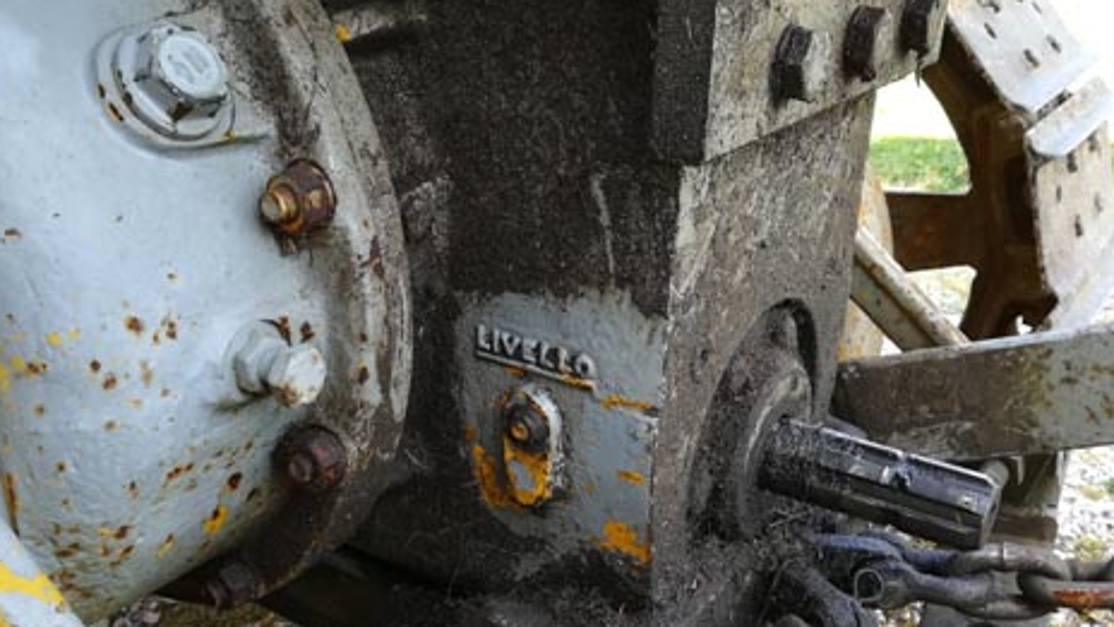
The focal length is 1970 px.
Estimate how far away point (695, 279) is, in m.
0.794
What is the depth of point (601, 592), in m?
0.855
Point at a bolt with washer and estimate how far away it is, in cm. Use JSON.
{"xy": [174, 82], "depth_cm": 66.4}
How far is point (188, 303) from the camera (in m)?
0.676
